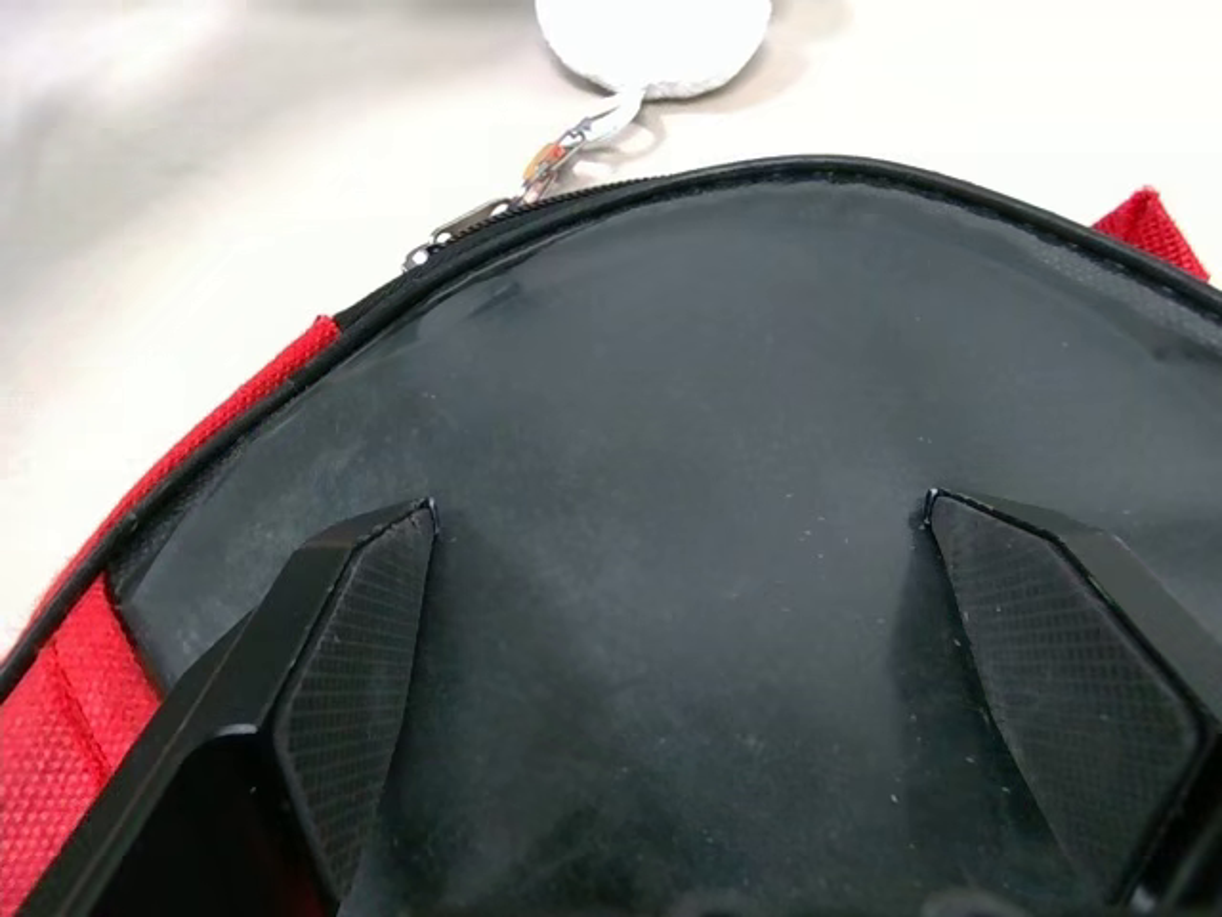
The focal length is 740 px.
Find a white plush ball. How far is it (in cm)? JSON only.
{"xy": [680, 48], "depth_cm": 16.5}
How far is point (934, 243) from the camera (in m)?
0.12
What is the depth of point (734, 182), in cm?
12.9
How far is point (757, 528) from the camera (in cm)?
10.3
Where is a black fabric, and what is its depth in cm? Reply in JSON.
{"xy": [680, 421], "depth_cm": 11.1}
